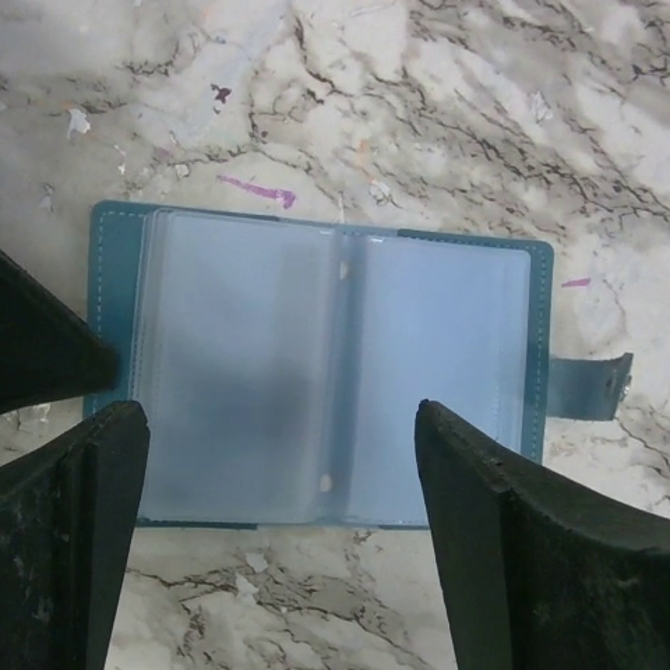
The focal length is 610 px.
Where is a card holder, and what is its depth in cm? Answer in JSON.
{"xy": [289, 327], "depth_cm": 20.5}
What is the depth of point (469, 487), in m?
0.099
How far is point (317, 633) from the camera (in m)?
0.215
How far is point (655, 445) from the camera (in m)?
0.235
